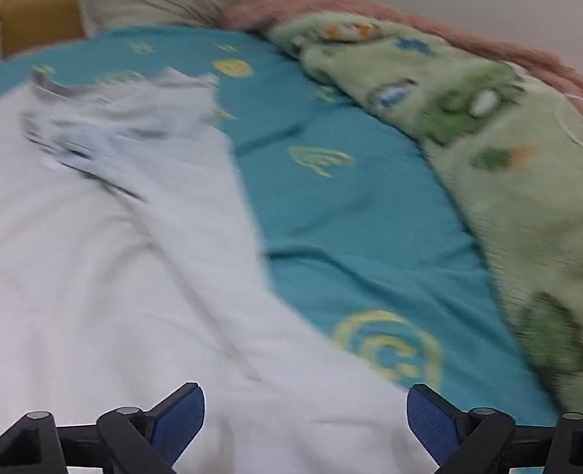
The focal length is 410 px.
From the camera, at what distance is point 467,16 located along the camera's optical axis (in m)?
0.832

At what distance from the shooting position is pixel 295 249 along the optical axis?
0.284 m

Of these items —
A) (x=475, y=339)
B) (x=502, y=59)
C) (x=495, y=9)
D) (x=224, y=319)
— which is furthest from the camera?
(x=495, y=9)

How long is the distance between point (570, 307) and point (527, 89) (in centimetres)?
29.5

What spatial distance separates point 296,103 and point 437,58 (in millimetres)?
238

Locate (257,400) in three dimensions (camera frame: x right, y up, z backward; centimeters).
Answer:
(-1.7, -7.9, -18.9)

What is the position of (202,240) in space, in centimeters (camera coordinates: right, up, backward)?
(-5.5, -0.2, -25.3)

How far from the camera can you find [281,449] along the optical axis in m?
0.173

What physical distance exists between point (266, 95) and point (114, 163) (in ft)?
0.990

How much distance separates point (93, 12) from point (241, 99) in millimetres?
596

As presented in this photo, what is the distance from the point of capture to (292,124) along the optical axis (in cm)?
49.8

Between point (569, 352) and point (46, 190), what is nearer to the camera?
point (569, 352)

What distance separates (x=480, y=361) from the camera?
0.258 meters

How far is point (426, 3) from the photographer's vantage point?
950 mm

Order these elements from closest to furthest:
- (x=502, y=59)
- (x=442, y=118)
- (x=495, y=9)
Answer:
1. (x=442, y=118)
2. (x=502, y=59)
3. (x=495, y=9)

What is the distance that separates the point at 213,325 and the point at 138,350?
4.3 centimetres

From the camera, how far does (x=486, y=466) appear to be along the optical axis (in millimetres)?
65

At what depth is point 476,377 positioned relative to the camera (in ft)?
0.803

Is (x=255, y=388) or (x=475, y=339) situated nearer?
(x=255, y=388)

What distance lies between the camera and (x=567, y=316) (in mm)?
254

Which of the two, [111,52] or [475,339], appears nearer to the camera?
[475,339]

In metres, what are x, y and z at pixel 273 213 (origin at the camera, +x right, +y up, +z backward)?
(-0.014, 0.019, -0.333)

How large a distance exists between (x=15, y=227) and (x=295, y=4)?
722mm
